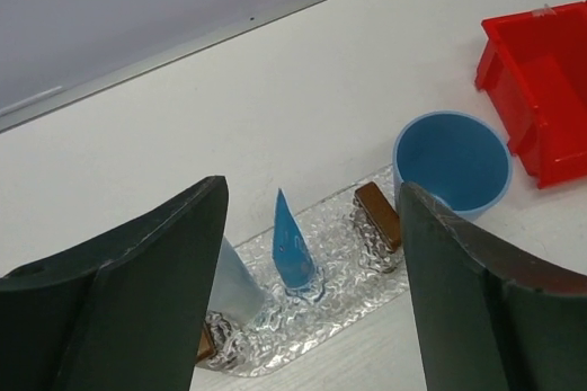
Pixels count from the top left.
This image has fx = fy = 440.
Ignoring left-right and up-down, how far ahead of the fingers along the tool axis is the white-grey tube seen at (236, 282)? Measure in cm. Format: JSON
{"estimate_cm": 3.1}
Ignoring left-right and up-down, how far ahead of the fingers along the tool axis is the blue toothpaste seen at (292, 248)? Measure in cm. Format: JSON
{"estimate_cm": 5.0}
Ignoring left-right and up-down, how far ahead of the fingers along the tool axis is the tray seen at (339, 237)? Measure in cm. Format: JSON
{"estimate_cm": 12.0}
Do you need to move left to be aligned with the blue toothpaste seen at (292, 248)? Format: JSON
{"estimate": true}
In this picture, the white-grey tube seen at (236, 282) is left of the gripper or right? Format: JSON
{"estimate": "left"}
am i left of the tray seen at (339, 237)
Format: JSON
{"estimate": true}
